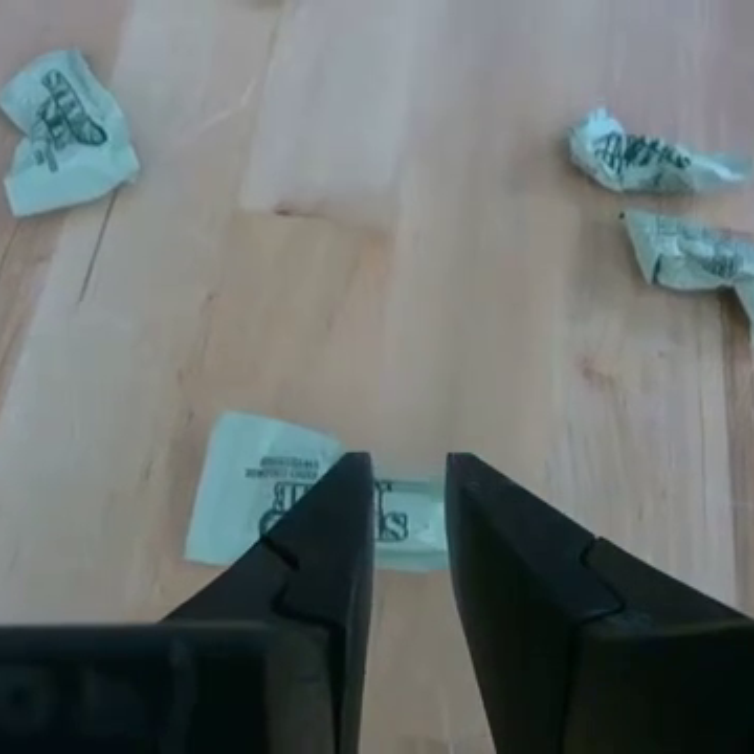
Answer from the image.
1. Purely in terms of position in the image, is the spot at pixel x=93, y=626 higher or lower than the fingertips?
In the image, the spot at pixel x=93, y=626 appears lower than the fingertips.
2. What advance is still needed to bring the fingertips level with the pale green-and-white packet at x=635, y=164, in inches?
Roughly 3.9 in.
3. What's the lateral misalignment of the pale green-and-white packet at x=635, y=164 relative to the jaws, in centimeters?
6.5 cm to the right or so.
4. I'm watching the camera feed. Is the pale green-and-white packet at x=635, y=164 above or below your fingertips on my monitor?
In the photo, the pale green-and-white packet at x=635, y=164 is above the fingertips.
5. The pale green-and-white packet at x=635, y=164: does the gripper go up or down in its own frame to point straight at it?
You'd move up.
